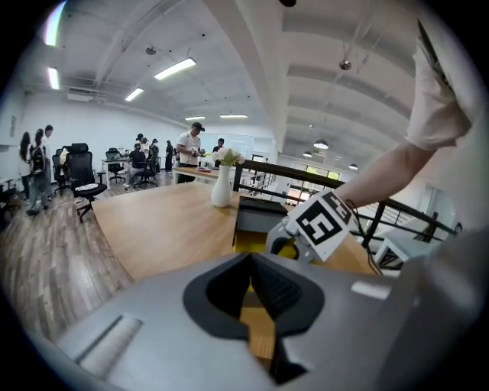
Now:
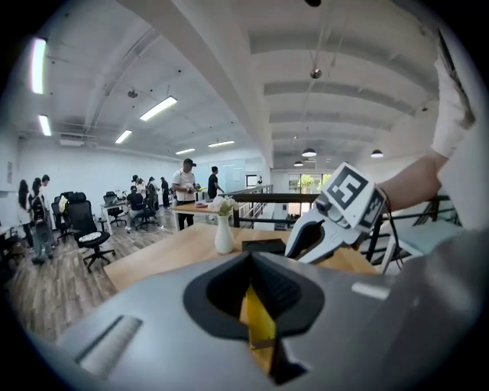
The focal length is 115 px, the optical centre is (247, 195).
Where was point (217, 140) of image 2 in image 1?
[230, 111]
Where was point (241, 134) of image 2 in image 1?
[256, 110]
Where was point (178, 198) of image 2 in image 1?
[181, 160]
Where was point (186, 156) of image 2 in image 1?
[195, 121]
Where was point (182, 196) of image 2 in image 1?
[186, 159]
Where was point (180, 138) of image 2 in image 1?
[192, 104]
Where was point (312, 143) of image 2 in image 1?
[326, 136]
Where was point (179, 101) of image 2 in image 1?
[198, 64]
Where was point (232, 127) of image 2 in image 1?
[248, 102]
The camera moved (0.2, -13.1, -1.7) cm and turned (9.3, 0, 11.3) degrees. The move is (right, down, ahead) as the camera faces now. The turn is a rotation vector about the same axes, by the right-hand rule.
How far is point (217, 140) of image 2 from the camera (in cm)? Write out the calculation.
Match in image 1: (230, 111)
Lens distortion: too large to triangulate
Depth by eye ~ 551.2 cm
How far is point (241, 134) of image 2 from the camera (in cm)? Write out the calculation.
Match in image 1: (256, 110)
Lens distortion: too large to triangulate
Depth by eye ~ 511.9 cm
